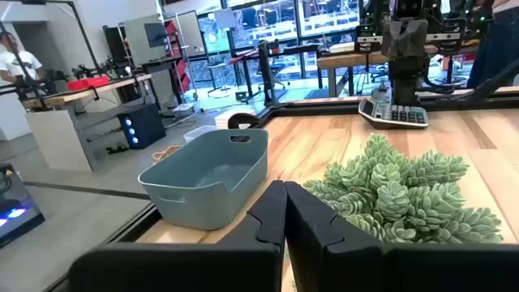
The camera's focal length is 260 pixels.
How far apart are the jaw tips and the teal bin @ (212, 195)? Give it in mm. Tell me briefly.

221 mm.

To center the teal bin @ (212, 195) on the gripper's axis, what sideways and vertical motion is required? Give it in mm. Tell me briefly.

The gripper should go 71 mm left and 106 mm down.

